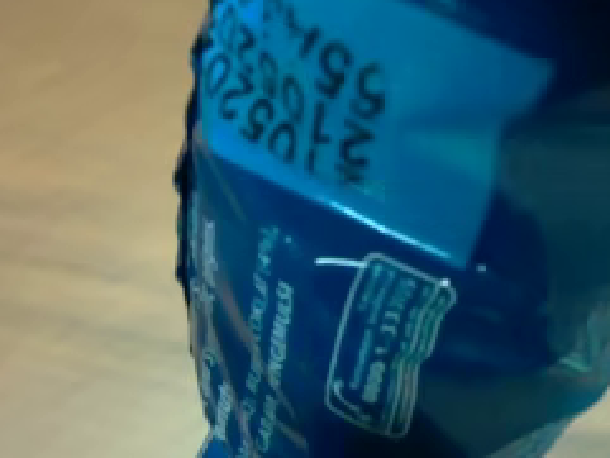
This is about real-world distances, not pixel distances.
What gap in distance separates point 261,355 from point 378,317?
11 mm

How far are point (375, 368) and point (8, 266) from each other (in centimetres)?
27.3

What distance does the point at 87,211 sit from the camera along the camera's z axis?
1.027ft

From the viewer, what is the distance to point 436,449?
0.068 metres

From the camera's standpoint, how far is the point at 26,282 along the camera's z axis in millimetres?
312

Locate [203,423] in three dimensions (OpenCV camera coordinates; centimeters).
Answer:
(-3.5, 6.9, 29.8)

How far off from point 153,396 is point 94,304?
39mm

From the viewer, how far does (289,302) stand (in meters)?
0.066

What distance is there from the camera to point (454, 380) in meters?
0.067

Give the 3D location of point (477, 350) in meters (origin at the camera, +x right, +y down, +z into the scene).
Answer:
(0.014, 0.010, 0.067)

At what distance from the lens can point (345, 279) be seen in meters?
0.065

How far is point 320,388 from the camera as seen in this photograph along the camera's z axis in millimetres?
67

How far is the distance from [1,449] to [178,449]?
64mm

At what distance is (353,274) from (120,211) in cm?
25.7

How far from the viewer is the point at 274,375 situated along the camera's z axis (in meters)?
0.068

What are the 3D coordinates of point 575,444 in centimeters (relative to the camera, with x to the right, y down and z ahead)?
(9.5, 7.5, 28.3)

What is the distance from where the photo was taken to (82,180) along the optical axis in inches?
12.38
